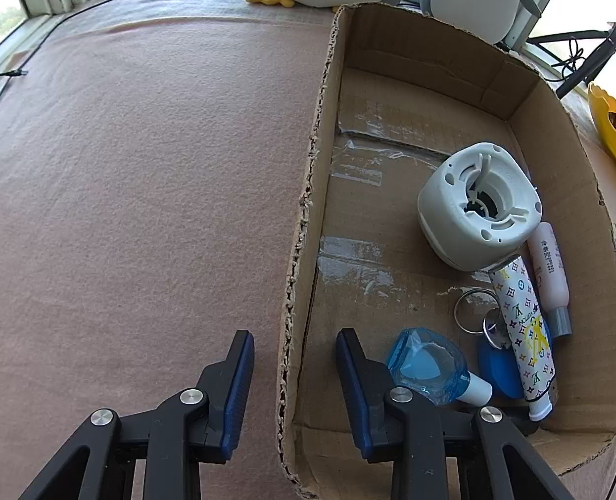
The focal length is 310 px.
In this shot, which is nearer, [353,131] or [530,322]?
[530,322]

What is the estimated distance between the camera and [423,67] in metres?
0.198

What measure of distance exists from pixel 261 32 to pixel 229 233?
209 millimetres

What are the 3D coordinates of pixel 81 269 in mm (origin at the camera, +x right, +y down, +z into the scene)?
(-121, 10, 132)

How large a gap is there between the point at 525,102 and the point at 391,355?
0.236 metres

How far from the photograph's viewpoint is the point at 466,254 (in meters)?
0.121

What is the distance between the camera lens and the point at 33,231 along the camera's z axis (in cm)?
13.5

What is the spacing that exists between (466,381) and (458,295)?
0.047 metres

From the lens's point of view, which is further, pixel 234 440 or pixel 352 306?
pixel 352 306

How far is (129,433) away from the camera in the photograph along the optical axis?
61mm

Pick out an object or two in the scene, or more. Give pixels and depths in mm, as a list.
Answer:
- pink bottle (549, 273): 140 mm
- patterned tube (524, 327): 110 mm
- blue bottle (428, 367): 117 mm
- cardboard box (299, 238): 86 mm

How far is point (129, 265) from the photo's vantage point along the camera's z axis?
0.449 ft

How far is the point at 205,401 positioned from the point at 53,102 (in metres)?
0.283

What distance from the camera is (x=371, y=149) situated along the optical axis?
17.7 centimetres

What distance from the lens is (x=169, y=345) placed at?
0.412 ft

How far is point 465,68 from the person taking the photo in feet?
0.615

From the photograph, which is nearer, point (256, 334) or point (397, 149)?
point (256, 334)

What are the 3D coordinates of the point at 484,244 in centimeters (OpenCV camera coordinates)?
(7.3, -0.3, 11.2)
